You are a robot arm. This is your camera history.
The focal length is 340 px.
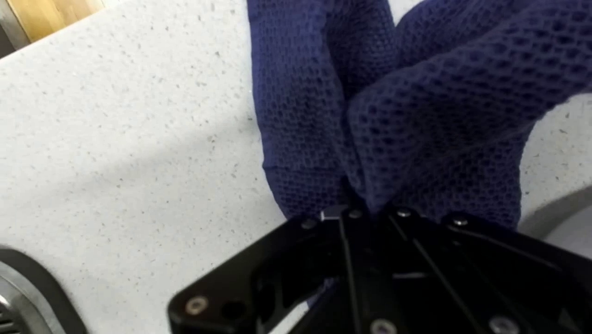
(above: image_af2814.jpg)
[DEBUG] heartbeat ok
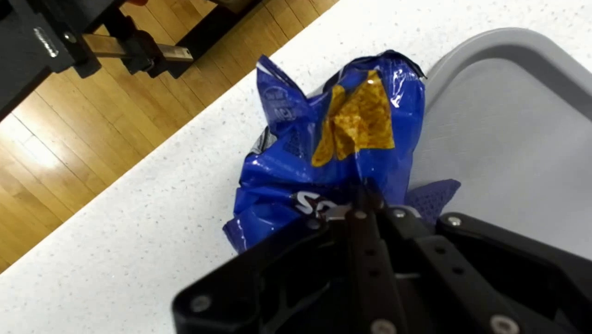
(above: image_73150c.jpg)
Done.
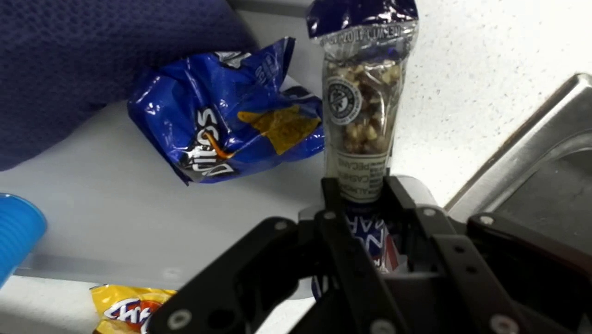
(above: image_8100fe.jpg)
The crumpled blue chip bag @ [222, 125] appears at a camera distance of 22.3 cm.
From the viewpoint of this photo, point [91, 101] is 20.9 cm away.
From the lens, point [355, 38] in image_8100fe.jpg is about 13.0 cm away.
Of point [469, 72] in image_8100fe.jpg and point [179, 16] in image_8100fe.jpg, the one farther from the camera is point [469, 72] in image_8100fe.jpg.
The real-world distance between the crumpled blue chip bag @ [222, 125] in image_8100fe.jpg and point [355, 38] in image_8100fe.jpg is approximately 12.0 cm.
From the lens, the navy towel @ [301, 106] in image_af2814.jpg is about 15.7 cm away.
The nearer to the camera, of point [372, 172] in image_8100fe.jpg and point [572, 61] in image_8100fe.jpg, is point [372, 172] in image_8100fe.jpg.
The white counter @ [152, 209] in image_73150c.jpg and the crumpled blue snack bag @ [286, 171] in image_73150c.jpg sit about 18.1 cm from each other.
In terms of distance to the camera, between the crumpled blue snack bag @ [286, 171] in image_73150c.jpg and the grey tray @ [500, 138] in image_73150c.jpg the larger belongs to the grey tray.
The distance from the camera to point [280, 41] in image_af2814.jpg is 16.1 cm.
